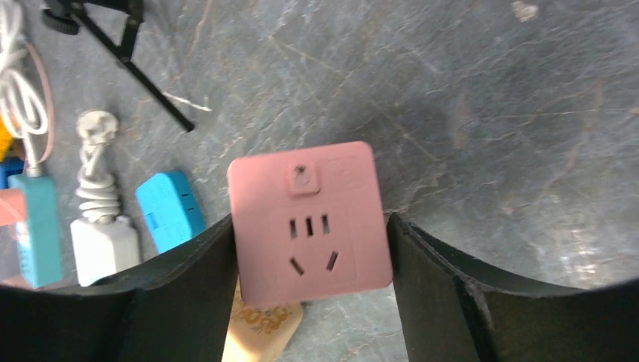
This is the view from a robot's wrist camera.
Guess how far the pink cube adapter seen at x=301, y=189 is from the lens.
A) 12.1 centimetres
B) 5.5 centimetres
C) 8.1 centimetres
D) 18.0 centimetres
A)
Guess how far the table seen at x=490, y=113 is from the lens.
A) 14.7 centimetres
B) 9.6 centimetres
A)
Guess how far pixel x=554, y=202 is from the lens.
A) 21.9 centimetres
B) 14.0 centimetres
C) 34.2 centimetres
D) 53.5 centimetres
B)
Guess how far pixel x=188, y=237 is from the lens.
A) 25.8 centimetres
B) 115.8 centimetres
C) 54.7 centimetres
A)
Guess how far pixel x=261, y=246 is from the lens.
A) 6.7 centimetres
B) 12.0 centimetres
B)
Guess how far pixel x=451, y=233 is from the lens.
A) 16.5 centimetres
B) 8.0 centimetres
A)
